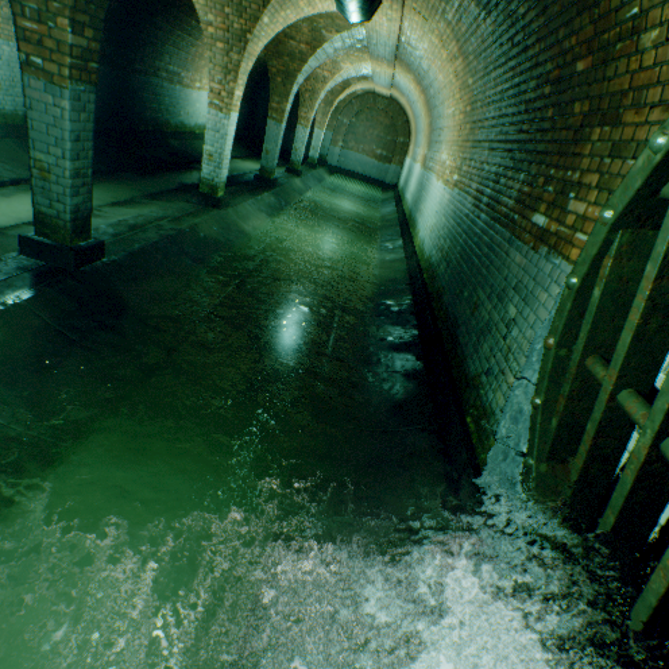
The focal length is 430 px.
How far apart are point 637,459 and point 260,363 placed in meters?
4.35

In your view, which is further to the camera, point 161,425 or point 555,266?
point 161,425

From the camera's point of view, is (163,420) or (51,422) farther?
(163,420)

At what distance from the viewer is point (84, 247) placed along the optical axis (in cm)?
514

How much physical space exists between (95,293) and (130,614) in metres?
3.69

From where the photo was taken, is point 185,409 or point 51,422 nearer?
point 51,422

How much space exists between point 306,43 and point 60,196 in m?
9.76

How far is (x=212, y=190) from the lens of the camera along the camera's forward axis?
31.5ft

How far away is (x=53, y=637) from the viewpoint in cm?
217

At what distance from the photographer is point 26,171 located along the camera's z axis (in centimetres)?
926

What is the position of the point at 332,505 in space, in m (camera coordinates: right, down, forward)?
(-0.02, 1.39, 3.36)

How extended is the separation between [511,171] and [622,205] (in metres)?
3.73

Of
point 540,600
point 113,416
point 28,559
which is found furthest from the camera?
point 113,416

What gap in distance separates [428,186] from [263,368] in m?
8.79

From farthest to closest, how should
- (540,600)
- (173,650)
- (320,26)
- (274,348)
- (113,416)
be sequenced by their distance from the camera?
(320,26)
(274,348)
(113,416)
(173,650)
(540,600)

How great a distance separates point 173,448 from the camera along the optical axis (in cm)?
364

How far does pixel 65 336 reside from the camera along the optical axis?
425 centimetres

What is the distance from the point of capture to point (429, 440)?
13.3 feet

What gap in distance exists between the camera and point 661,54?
8.17 feet

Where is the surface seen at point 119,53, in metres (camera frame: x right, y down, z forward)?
(-6.20, -8.00, 13.23)

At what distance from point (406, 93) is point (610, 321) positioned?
19738 mm

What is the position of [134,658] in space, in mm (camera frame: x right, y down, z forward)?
(-1085, 1761, 2177)

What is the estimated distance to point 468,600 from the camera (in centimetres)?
232
